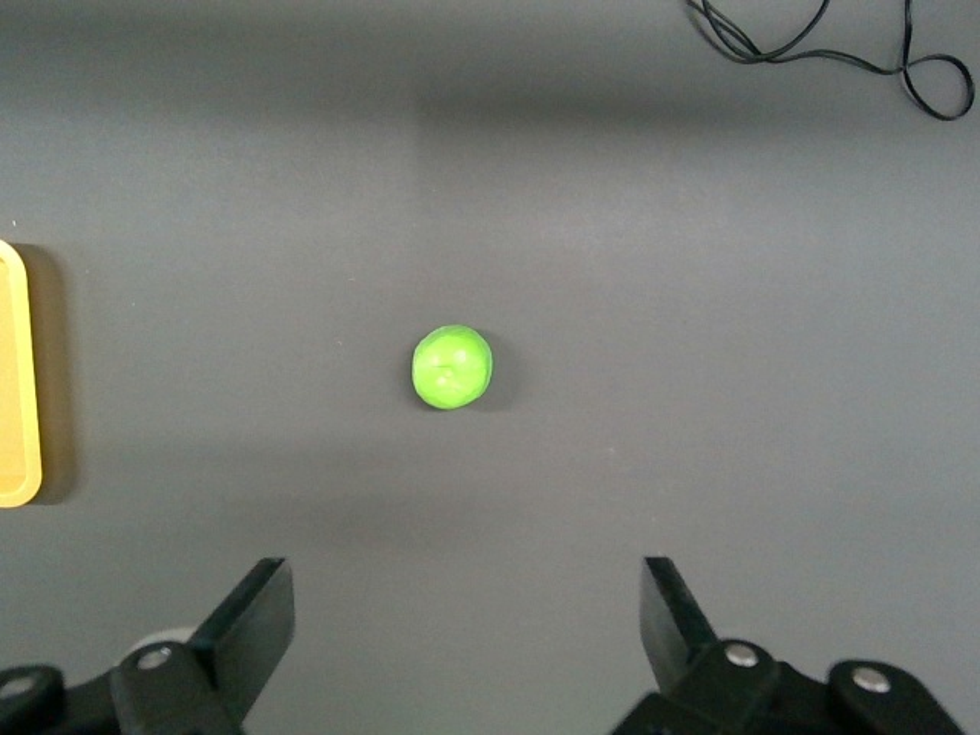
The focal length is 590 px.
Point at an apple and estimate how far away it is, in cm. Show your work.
Position in the image: (452, 368)
Endpoints: (452, 325), (452, 409)
Size in pixels = 409 - 325 = 84 px
Real size ≈ 7.6 cm
Depth = focal length * real size / size in pixels = 590 * 7.6 / 84 = 53.4 cm
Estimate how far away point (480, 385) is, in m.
0.536
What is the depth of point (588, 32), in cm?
54.5
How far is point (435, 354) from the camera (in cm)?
52.0
